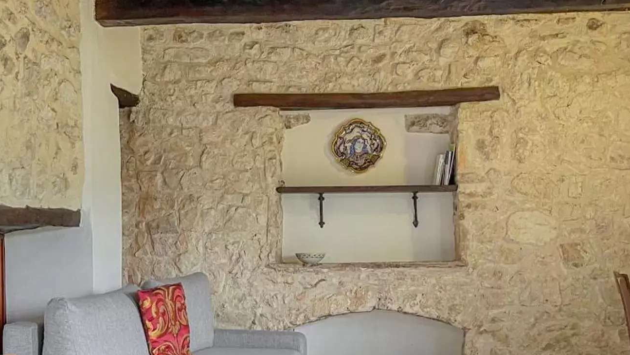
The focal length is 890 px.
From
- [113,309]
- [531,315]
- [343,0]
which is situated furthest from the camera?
[531,315]

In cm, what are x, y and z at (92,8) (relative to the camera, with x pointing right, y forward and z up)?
(-134, 533, 101)

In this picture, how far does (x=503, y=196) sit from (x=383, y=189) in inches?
31.8

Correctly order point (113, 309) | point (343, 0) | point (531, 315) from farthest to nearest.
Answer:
1. point (531, 315)
2. point (343, 0)
3. point (113, 309)

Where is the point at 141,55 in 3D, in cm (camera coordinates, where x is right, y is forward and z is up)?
(-125, 639, 88)

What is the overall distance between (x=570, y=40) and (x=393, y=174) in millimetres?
1489

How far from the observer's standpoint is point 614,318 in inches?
236

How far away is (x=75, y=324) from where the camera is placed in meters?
3.85

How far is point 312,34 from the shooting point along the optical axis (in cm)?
632

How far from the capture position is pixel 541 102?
6.12m

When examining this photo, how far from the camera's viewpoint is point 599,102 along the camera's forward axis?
609cm

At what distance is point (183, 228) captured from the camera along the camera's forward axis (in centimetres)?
631

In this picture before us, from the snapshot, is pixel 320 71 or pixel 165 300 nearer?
pixel 165 300

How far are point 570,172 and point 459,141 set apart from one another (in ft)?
2.52

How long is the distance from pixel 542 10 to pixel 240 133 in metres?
2.26

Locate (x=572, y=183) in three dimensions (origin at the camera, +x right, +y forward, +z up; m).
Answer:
(1.73, 6.08, -0.05)

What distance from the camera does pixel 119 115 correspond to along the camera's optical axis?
20.7 feet

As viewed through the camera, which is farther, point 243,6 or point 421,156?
point 421,156

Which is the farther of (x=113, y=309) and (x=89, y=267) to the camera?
(x=89, y=267)

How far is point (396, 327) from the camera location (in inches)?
257

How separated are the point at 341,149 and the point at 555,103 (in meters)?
1.50

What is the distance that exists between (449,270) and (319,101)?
148 cm

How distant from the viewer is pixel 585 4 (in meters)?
5.06
